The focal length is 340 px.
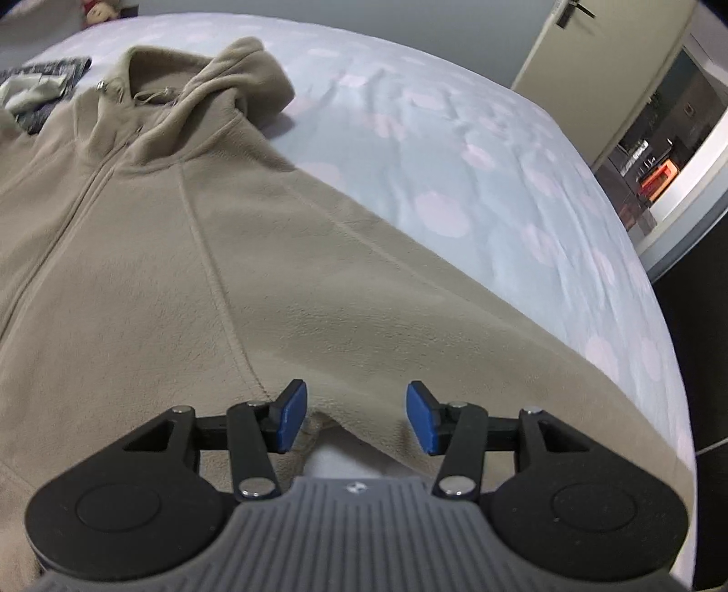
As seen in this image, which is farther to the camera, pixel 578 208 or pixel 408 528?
pixel 578 208

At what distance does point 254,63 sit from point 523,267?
1.264ft

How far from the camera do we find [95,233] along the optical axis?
0.702 feet

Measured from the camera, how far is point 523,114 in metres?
0.726

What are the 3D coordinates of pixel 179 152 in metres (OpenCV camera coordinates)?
(-0.177, -0.149, 0.270)

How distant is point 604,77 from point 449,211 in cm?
172.4

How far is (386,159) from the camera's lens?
15.57 inches

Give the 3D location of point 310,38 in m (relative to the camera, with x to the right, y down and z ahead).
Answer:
(-0.128, -0.673, 0.644)

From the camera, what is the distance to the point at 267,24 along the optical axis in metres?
0.662

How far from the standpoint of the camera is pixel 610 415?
252 millimetres

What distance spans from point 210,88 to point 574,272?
0.491 metres

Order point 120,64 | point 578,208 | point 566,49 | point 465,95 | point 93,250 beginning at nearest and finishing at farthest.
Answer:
point 93,250, point 120,64, point 578,208, point 465,95, point 566,49

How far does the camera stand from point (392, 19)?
1171mm

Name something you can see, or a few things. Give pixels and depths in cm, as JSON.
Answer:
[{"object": "bed", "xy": [477, 150], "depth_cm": 48.6}, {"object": "beige fleece jacket", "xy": [191, 255], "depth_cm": 23.4}]

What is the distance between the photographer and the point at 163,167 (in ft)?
0.859

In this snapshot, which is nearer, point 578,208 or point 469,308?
point 469,308

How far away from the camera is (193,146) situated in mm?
275

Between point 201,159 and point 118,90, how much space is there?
17.1 cm
